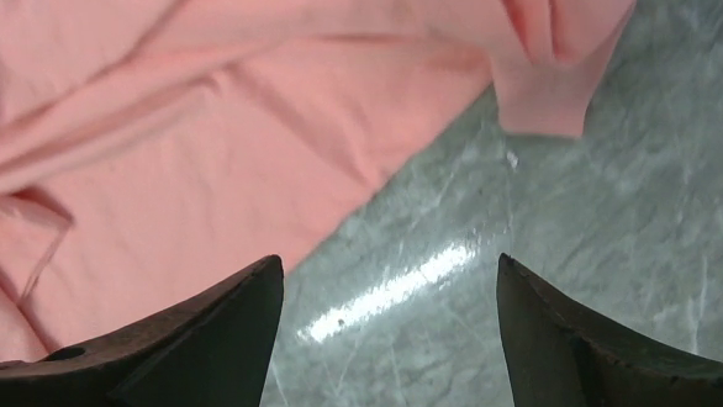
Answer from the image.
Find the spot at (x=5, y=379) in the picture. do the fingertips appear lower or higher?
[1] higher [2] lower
[1]
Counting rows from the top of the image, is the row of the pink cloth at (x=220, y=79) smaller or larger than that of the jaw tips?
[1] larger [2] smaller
[2]
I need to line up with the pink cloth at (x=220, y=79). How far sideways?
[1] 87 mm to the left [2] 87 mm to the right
[1]
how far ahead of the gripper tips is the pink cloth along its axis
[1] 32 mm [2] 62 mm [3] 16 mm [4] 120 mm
[4]
